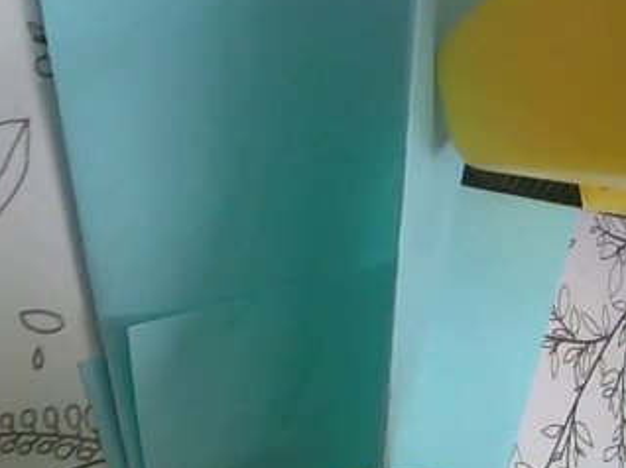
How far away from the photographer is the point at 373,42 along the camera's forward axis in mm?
118

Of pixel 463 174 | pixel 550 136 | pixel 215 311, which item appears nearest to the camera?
pixel 550 136

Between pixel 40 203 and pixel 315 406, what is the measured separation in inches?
1.73

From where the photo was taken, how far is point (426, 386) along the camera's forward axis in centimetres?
11.8

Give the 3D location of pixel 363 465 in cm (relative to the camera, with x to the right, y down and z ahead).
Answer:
(0.7, 3.2, 10.8)

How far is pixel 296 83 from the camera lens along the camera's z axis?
10.9 centimetres

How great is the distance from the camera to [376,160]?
11.6cm

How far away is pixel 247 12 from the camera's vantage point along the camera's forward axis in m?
0.105

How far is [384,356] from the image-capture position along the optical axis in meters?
0.112

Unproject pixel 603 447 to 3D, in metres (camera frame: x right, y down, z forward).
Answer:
(0.056, 0.041, 0.144)

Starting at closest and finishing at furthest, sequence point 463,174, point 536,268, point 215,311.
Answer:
point 215,311 < point 463,174 < point 536,268

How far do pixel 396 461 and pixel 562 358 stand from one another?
0.044 meters

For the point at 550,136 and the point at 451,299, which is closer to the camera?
the point at 550,136

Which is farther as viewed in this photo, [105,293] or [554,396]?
[554,396]

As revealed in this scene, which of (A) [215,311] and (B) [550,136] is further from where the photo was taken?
(A) [215,311]

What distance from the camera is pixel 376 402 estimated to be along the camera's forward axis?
0.362 ft

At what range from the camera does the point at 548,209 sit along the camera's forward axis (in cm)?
14.3

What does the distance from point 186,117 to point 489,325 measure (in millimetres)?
63

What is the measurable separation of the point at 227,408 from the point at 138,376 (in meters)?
0.012

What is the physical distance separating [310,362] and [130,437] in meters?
0.026

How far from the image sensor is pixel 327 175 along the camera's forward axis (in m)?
0.109

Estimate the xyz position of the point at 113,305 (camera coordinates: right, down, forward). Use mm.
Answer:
(-23, 8, 90)

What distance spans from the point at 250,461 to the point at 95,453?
20 mm
